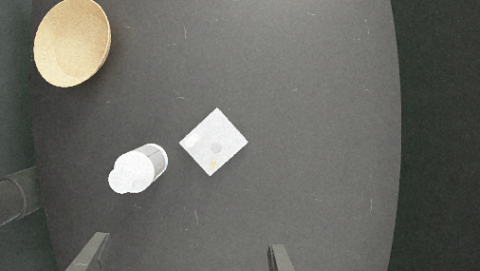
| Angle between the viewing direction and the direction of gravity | 6° |
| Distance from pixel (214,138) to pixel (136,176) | 0.138 metres |
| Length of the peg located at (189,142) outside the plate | 0.056 metres |
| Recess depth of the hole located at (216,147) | 0.008 metres |
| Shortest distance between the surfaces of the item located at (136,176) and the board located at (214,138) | 0.030 metres |
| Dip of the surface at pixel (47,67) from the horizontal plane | 68° |
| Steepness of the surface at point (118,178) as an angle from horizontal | 0° |
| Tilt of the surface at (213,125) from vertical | 90° |
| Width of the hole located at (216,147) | 0.016 metres |
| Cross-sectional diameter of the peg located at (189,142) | 0.012 metres |
